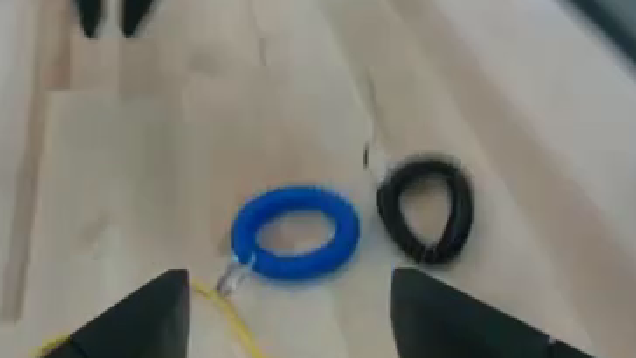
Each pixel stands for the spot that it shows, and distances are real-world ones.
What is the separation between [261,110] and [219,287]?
0.369 ft

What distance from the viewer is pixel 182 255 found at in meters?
0.248

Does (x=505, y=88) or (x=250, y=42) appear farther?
(x=250, y=42)

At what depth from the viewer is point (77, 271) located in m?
0.243

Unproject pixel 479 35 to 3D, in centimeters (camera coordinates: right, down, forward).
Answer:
(9.4, -8.4, 35.1)

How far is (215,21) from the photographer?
37.3 cm

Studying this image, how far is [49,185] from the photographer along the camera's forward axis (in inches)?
10.92

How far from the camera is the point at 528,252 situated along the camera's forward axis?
24.7 centimetres

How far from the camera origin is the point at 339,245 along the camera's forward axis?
24.1cm

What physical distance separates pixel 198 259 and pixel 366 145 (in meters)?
0.103

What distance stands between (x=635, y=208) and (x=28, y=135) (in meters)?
0.305

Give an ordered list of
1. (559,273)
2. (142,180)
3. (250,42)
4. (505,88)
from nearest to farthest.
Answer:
(559,273)
(142,180)
(505,88)
(250,42)

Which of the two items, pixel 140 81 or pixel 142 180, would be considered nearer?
pixel 142 180

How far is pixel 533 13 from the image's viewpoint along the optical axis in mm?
364

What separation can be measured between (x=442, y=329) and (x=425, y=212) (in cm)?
17.6

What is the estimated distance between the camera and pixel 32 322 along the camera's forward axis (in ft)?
0.740

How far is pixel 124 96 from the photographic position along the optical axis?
0.324m

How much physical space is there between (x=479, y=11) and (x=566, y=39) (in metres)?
0.054

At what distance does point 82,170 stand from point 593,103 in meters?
0.264

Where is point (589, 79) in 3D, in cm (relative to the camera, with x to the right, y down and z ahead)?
(14.1, -5.2, 32.0)

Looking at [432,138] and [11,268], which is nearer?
[11,268]

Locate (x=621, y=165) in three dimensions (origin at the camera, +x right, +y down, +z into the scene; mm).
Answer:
(137, -6, 279)

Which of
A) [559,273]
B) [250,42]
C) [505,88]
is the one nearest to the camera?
[559,273]
